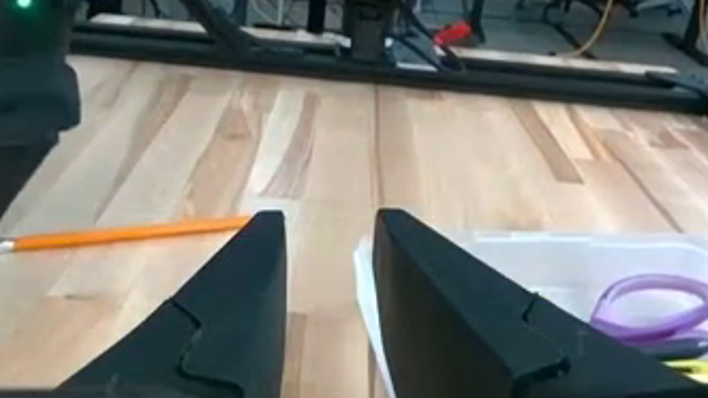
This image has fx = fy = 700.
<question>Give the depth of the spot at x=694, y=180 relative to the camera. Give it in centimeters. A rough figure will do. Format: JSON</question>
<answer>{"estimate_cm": 61}</answer>
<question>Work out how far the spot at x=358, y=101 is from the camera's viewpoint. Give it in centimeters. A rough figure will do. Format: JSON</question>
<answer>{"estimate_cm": 70}</answer>
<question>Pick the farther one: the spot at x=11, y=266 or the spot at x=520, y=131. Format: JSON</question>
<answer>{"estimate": "spot at x=520, y=131"}</answer>
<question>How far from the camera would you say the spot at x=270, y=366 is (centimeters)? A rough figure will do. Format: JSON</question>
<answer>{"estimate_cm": 8}</answer>
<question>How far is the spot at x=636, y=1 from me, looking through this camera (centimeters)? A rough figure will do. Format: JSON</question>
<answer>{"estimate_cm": 381}</answer>
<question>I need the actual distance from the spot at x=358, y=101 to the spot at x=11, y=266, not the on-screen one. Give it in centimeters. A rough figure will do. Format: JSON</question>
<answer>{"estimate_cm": 39}</answer>
